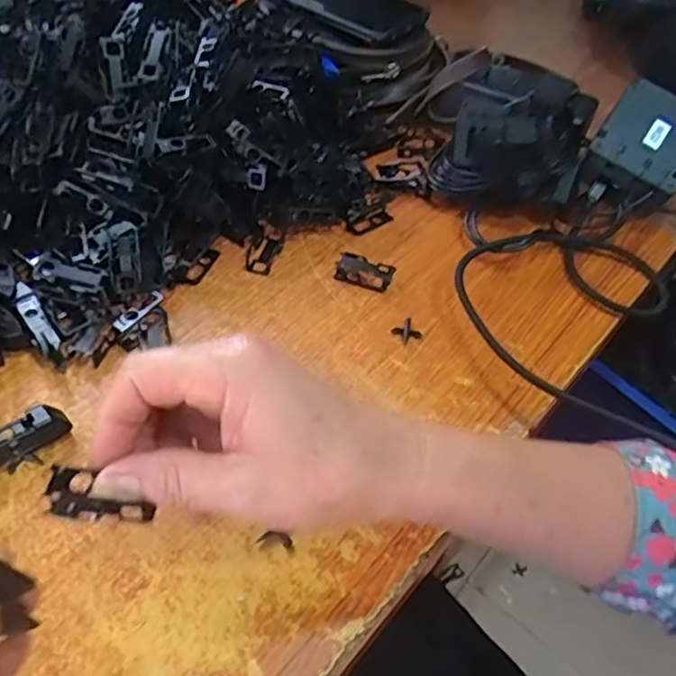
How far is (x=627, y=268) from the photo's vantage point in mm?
489

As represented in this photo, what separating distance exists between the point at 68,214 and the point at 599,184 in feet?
1.297

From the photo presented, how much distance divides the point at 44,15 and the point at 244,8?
8.05 inches

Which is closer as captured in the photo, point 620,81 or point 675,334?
point 620,81

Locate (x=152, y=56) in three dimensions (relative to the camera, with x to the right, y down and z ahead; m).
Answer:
(-0.126, -0.192, 0.447)

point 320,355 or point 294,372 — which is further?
point 320,355

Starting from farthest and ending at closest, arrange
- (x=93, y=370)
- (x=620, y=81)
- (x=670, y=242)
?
1. (x=620, y=81)
2. (x=670, y=242)
3. (x=93, y=370)

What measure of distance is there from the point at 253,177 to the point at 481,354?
205 millimetres

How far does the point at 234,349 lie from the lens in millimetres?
251

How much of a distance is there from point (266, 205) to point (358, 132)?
0.432 ft

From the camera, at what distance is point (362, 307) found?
0.443 m

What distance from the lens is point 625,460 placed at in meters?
0.307

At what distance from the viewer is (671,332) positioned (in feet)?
3.195

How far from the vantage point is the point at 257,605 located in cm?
30.9

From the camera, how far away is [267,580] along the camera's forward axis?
0.316 meters

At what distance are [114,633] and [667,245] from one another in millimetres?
463

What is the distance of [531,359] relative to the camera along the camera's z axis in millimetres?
426

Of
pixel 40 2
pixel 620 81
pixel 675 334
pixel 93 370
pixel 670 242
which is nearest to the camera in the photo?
pixel 93 370

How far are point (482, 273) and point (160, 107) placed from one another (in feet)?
0.832

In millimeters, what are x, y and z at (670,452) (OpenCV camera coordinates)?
(159, 55, 315)

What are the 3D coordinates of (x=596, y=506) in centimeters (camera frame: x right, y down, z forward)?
(11.3, 7.4, 28.7)

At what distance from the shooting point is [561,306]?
0.464 metres

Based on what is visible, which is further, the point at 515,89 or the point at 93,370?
the point at 515,89
